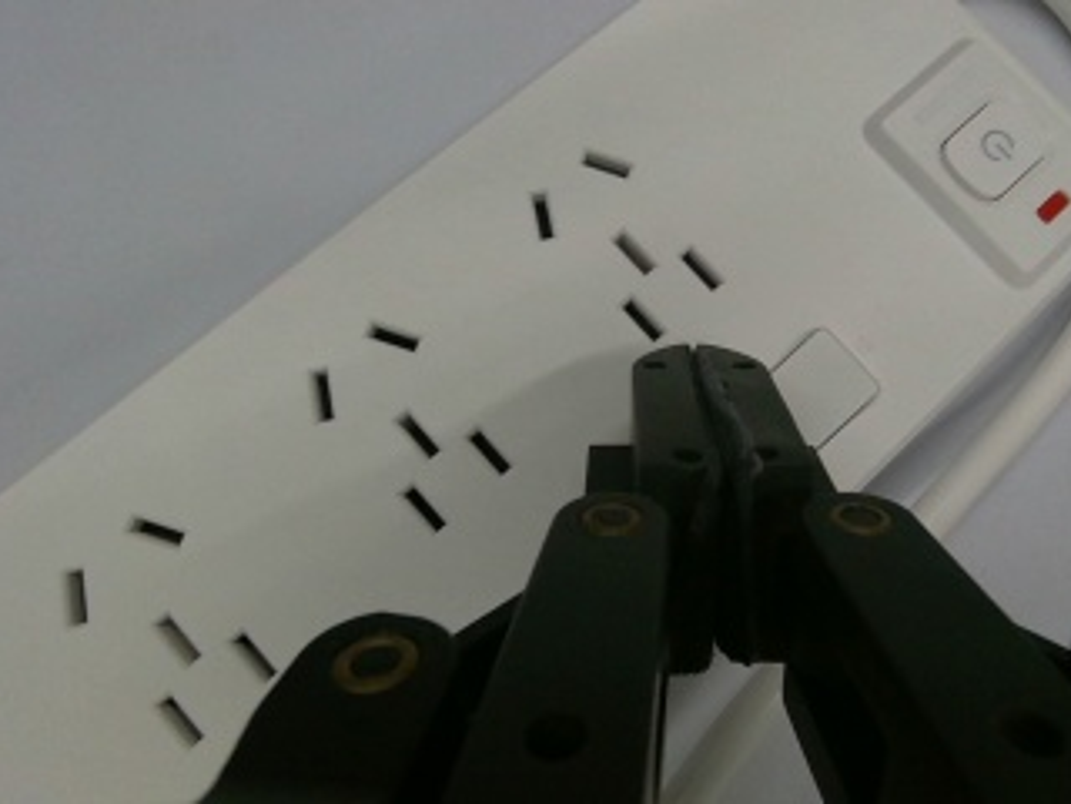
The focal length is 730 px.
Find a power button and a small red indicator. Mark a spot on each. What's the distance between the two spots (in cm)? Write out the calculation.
Power button: at (995, 149), depth ≈ 12.1 cm
Small red indicator: at (1059, 202), depth ≈ 12.1 cm
Difference across the image ≈ 1.4 cm
Depth difference = 12.1 - 12.1 = 0.0 cm
Straight-line distance = sqrt(difference across the image^2 + depth difference^2) = sqrt(1.4^2 + 0.0^2) = 1.4 cm
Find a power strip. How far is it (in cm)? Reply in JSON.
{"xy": [788, 179], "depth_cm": 12.1}
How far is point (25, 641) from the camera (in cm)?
10.2
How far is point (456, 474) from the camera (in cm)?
11.0
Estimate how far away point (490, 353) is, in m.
0.113
